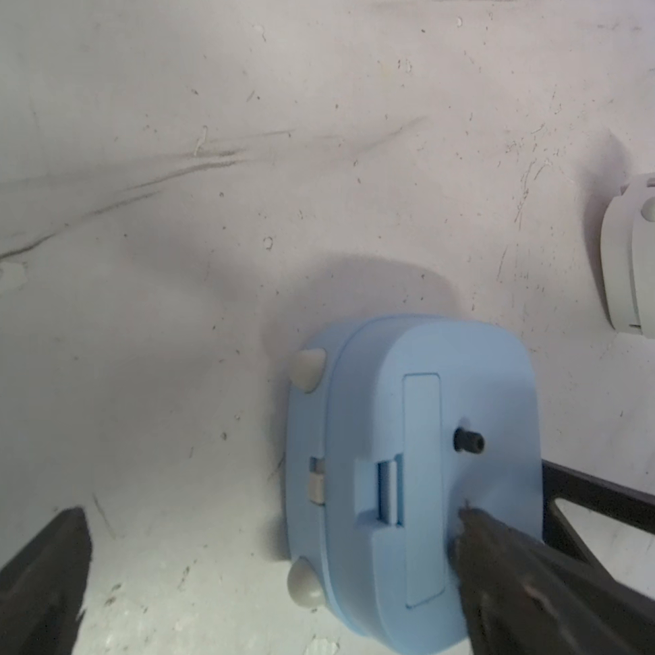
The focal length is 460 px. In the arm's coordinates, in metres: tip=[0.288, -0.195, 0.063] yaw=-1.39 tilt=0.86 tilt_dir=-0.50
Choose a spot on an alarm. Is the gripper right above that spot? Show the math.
Alarm: pixel (370, 475)
Going straight down, the gripper lands at: (187, 488)
Offset right in the image ~ 0.036 m
Offset up in the image ~ 0.005 m
Image right, in the arm's axes = (cos(yaw), sin(yaw)) = (cos(-1.39), sin(-1.39)) = (0.180, -0.984)
Image up, in the arm's axes = (-sin(yaw), cos(yaw)) = (0.984, 0.180)
Move = offset right * image right + offset up * image up = 0.036 * (0.180, -0.984) + 0.005 * (0.984, 0.180) = (0.011, -0.035) m
Goal = tip + move = (0.288, -0.195) + (0.011, -0.035) = (0.299, -0.230) m
Distance to move = sqrt(0.011**2 + (-0.035)**2) = 0.037 m
Lined up (within 0.02 m)? 0.037 >= 0.02, so no
